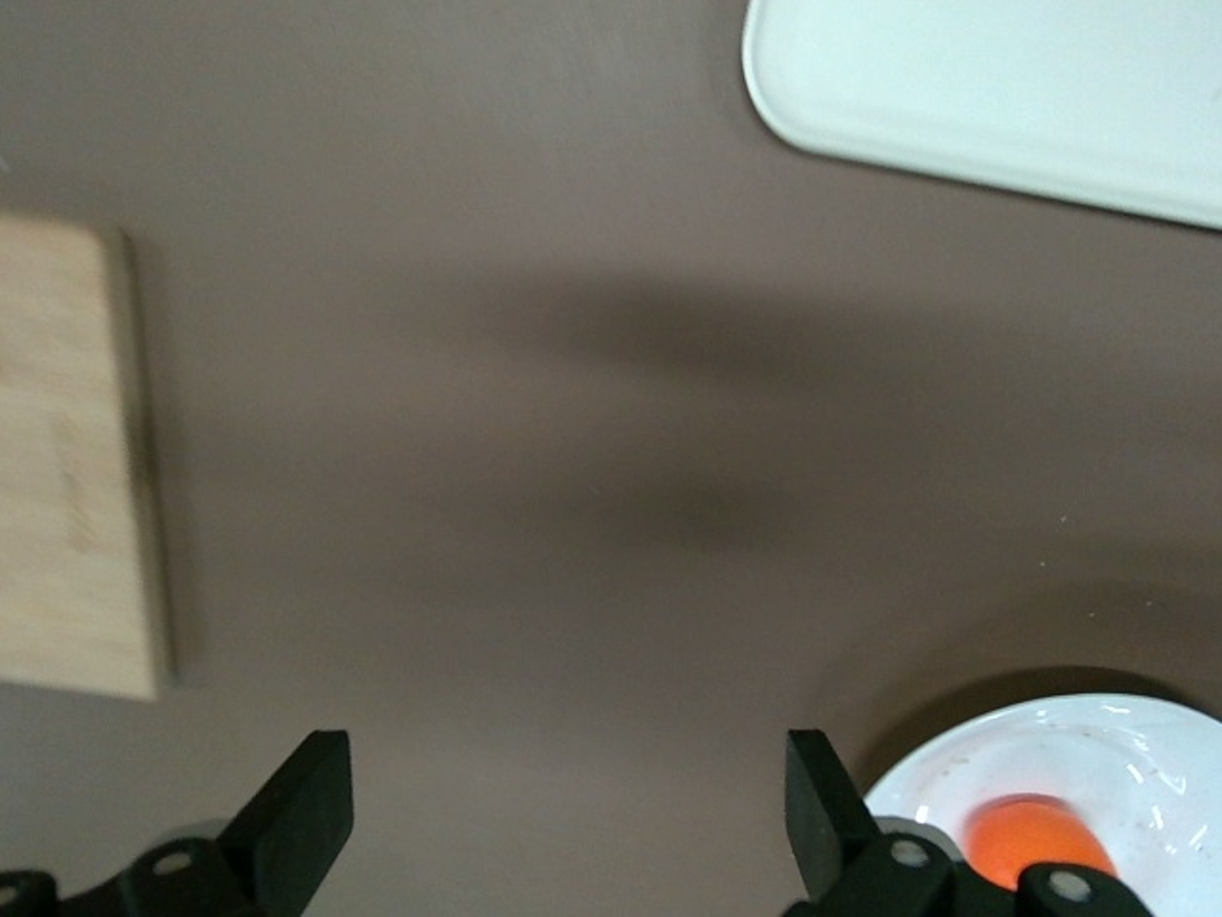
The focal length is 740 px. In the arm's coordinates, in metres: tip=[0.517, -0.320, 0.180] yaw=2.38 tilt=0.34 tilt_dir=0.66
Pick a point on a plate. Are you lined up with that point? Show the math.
Plate: at (1135, 763)
Spot straight below the gripper: (613, 429)
Gap right in the picture ≈ 0.268 m
Gap up in the picture ≈ -0.181 m
Picture right, in the arm's axes = (cos(yaw), sin(yaw)) = (cos(2.38), sin(2.38)) = (-0.724, 0.690)
Picture up, in the arm's axes = (-sin(yaw), cos(yaw)) = (-0.690, -0.724)
Move = gap right × picture right + gap up × picture up = 0.268 × (-0.724, 0.690) + (-0.181) × (-0.690, -0.724) = (-0.069, 0.316) m
Target = tip + move = (0.517, -0.320) + (-0.069, 0.316) = (0.448, -0.004) m
Length of the move = √((-0.069)² + 0.316²) = 0.323 m
Lined up (within 0.02 m)? 0.323 ≥ 0.02, so no
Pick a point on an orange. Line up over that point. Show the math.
Orange: at (1016, 831)
Spot straight below the gripper: (613, 429)
Gap right in the picture ≈ 0.209 m
Gap up in the picture ≈ -0.215 m
Picture right, in the arm's axes = (cos(yaw), sin(yaw)) = (cos(2.38), sin(2.38)) = (-0.724, 0.690)
Picture up, in the arm's axes = (-sin(yaw), cos(yaw)) = (-0.690, -0.724)
Move = gap right × picture right + gap up × picture up = 0.209 × (-0.724, 0.690) + (-0.215) × (-0.690, -0.724) = (-0.003, 0.300) m
Target = tip + move = (0.517, -0.320) + (-0.003, 0.300) = (0.514, -0.020) m
Length of the move = √((-0.003)² + 0.300²) = 0.300 m
Lined up already (within 0.02 m)? 0.300 ≥ 0.02, so no
